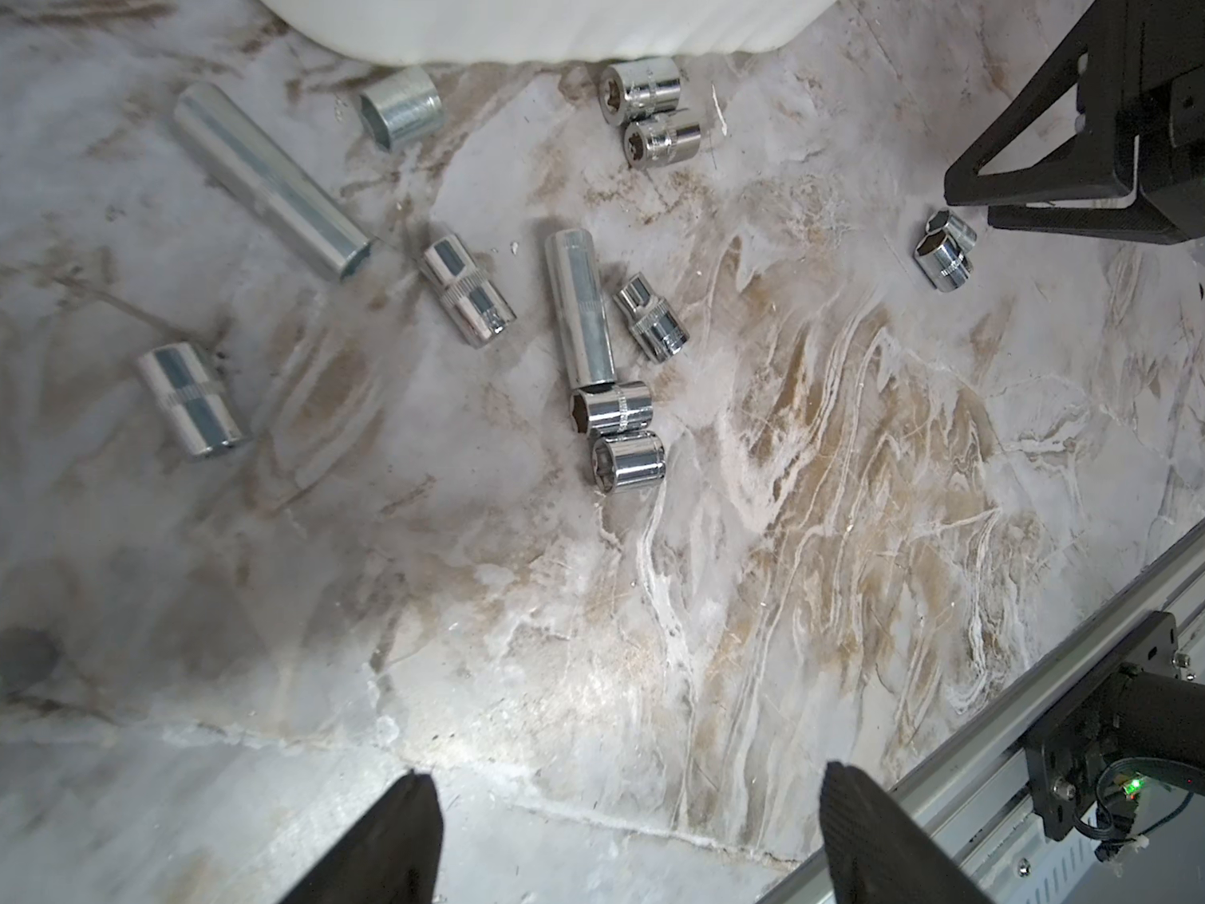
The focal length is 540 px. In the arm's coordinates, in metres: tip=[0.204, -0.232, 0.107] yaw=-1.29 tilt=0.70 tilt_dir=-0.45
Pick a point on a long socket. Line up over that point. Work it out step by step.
Long socket: at (218, 132)
Going straight down, the gripper lands at: (492, 665)
Error right in the image ≈ -0.073 m
Error up in the image ≈ 0.134 m
Image right, in the arm's axes = (cos(yaw), sin(yaw)) = (cos(-1.29), sin(-1.29)) = (0.277, -0.961)
Image up, in the arm's axes = (-sin(yaw), cos(yaw)) = (0.961, 0.277)
Move = error right × image right + error up × image up = -0.073 × (0.277, -0.961) + 0.134 × (0.961, 0.277) = (0.109, 0.107) m
New position = tip + move = (0.204, -0.232) + (0.109, 0.107) = (0.313, -0.125) m
Length of the move = √(0.109² + 0.107²) = 0.153 m
Already lined up (within 0.02 m)? 0.153 ≥ 0.02, so no
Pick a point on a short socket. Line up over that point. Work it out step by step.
Short socket: at (653, 325)
Going straight down, the gripper lands at: (492, 665)
Error right in the image ≈ 0.052 m
Error up in the image ≈ 0.109 m
Image right, in the arm's axes = (cos(yaw), sin(yaw)) = (cos(-1.29), sin(-1.29)) = (0.277, -0.961)
Image up, in the arm's axes = (-sin(yaw), cos(yaw)) = (0.961, 0.277)
Move = error right × image right + error up × image up = 0.052 × (0.277, -0.961) + 0.109 × (0.961, 0.277) = (0.119, -0.020) m
New position = tip + move = (0.204, -0.232) + (0.119, -0.020) = (0.323, -0.252) m
Length of the move = √(0.119² + (-0.020)²) = 0.121 m
Already lined up (within 0.02 m)? 0.121 ≥ 0.02, so no
